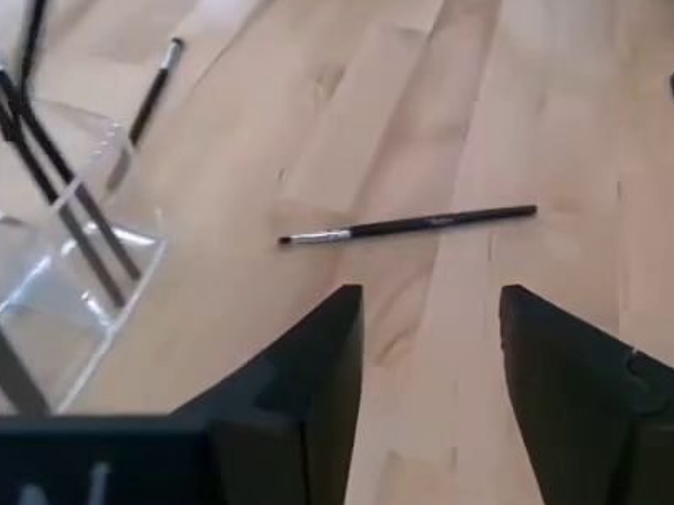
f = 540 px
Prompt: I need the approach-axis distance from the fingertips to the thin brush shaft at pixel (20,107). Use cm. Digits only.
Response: 12.6

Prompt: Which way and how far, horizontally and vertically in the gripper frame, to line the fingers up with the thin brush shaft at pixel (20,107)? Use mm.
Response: 161 to the left and 24 up

